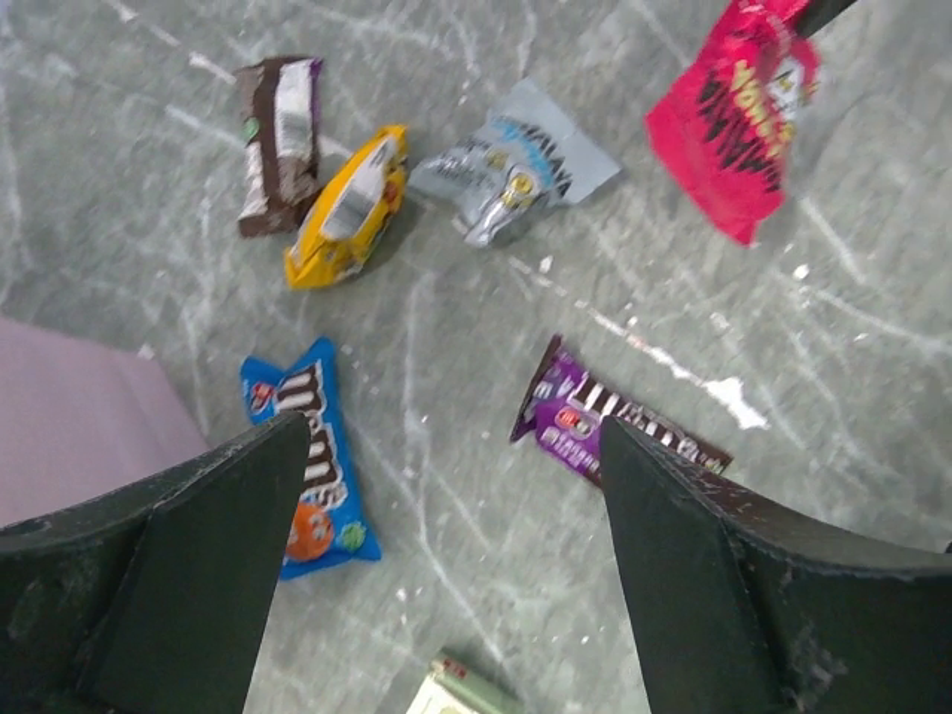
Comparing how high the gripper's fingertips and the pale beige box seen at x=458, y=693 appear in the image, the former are higher.
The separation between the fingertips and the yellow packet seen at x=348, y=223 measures 8 in.
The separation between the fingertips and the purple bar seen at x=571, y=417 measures 6 in.
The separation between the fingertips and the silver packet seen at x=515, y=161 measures 9 in.
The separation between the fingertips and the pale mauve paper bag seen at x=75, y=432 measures 8 in.
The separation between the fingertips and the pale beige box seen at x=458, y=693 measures 8 in.
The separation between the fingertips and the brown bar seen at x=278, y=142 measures 11 in.
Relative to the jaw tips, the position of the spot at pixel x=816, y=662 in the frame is lower.
